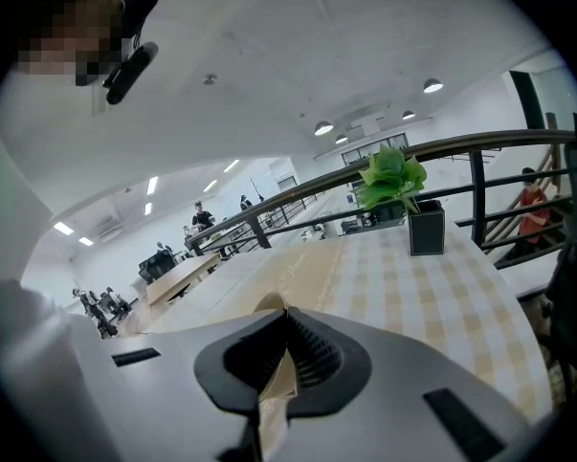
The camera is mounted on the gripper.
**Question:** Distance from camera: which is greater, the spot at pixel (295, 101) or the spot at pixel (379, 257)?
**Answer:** The spot at pixel (295, 101).

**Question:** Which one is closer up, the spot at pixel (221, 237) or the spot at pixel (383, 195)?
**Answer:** The spot at pixel (383, 195).

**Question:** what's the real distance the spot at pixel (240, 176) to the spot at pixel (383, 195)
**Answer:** Approx. 5.81 m.

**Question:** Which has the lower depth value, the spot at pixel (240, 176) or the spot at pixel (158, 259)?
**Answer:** The spot at pixel (158, 259).

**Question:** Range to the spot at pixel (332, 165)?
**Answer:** Approx. 5.94 m.

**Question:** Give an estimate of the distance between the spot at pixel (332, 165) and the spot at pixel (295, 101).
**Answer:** Approx. 3.43 m.

